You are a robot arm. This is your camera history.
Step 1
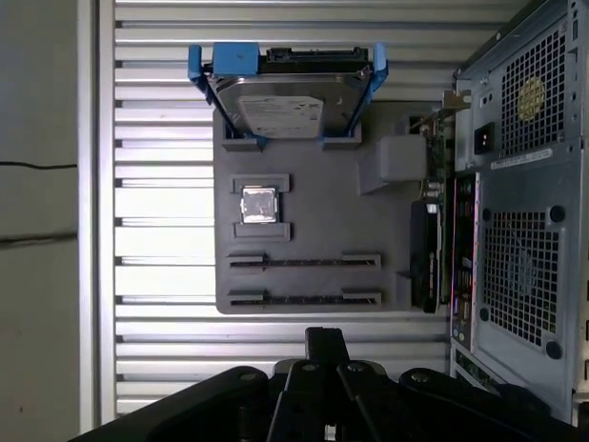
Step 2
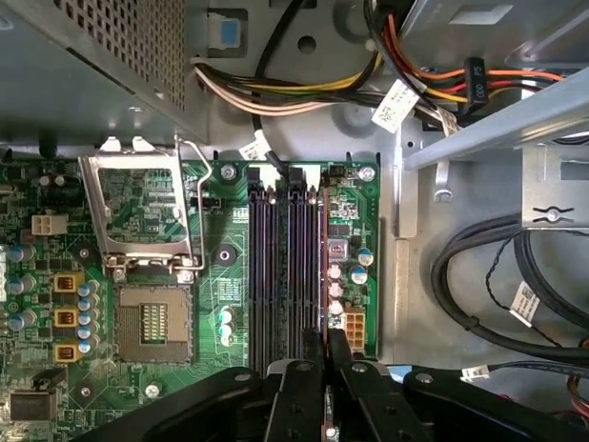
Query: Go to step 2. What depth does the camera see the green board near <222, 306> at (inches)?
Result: Around 7.9 inches
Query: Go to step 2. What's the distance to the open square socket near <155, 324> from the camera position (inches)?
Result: Around 7.9 inches
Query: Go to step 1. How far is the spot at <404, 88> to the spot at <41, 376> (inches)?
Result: Around 53.3 inches
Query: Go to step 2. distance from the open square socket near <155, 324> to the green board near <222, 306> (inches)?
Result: Around 1.5 inches
